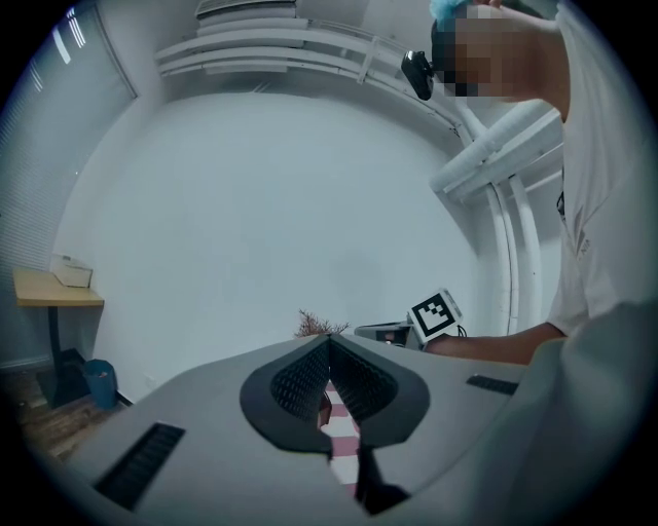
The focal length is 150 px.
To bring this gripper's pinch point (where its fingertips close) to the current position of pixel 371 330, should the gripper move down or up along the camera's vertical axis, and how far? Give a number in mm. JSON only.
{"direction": "down", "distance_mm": 81}

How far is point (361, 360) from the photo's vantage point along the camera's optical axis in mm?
75

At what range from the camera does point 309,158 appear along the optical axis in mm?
795

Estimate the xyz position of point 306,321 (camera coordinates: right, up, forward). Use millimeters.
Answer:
(-87, -251, 626)

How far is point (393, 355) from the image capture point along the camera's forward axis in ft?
0.24

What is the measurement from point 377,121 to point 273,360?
1620 millimetres

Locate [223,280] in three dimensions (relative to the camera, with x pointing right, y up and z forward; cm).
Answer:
(-45.4, -8.5, 60.1)

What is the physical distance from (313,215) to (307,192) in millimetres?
132

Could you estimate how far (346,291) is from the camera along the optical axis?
704 mm

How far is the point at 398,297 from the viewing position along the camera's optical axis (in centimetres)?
75.5

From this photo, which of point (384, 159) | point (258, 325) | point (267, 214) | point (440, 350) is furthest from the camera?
point (384, 159)

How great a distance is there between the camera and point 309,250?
0.70m

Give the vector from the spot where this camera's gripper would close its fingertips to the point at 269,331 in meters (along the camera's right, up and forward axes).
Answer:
(-0.254, -0.244, 0.496)

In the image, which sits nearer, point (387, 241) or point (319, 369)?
point (319, 369)

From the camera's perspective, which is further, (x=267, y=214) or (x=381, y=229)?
(x=381, y=229)

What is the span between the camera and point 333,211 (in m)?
0.76

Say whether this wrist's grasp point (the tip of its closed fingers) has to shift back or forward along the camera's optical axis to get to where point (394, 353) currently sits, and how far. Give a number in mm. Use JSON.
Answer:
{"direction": "back", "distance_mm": 33}

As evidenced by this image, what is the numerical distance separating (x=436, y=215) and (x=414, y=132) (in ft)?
3.09

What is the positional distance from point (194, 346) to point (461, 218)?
1.91 m

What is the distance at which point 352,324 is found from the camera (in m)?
0.68

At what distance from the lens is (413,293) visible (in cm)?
78.0

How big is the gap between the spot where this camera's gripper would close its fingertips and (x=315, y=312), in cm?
57.6

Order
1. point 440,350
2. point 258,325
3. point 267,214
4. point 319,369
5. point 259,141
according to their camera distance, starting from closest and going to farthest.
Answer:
point 319,369
point 440,350
point 258,325
point 267,214
point 259,141

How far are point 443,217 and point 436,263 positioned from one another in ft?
1.26

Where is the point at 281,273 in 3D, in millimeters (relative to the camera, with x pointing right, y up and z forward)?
(-202, -53, 659)

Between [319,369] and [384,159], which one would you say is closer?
[319,369]

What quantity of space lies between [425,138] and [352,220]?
1.35 meters
